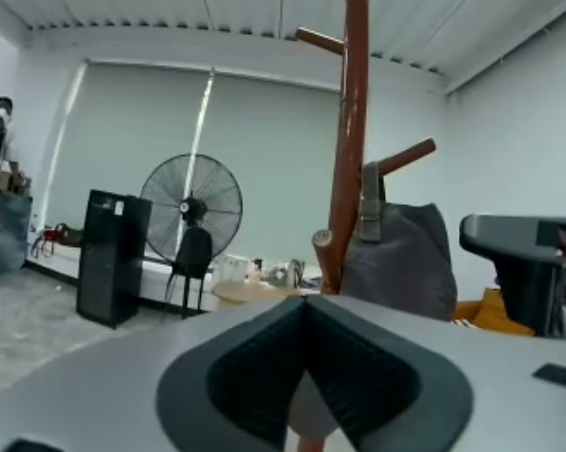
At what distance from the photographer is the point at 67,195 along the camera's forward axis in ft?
8.20

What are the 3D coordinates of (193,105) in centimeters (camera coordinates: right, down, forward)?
(-99.2, -126.8, 253.2)

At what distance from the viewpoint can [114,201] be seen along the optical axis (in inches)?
71.57

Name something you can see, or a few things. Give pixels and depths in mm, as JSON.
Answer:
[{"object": "pole", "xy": [351, 128], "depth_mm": 267}, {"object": "bag", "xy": [405, 267], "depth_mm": 210}]

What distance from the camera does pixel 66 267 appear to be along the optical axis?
2.41m

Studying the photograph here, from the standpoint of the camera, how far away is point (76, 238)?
2.43 m

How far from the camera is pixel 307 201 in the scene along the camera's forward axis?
271.0 cm

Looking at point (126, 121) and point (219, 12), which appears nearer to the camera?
point (219, 12)

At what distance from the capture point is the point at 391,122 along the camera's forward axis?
8.296ft

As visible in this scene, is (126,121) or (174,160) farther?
(126,121)

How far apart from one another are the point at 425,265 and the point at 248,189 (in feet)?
8.36

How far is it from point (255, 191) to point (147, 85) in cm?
175.6

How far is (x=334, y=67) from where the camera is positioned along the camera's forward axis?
2400 mm

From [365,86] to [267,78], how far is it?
8.736 feet

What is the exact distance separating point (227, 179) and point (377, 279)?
1.74m

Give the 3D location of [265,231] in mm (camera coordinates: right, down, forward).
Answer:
(-179, 56, 2719)

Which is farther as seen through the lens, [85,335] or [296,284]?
[296,284]

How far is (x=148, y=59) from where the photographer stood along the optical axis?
2.33 metres
